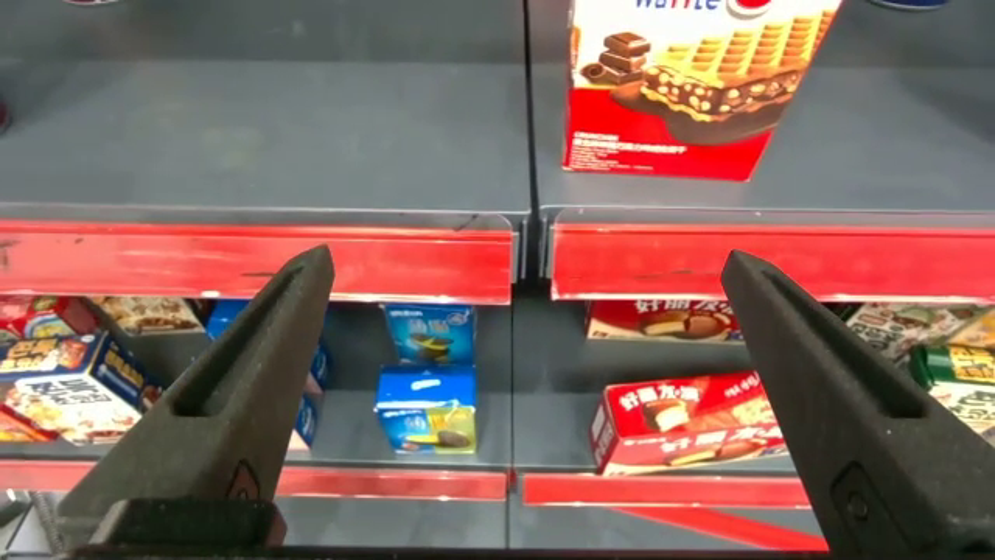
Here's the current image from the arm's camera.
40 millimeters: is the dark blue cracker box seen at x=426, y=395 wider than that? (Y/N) Y.
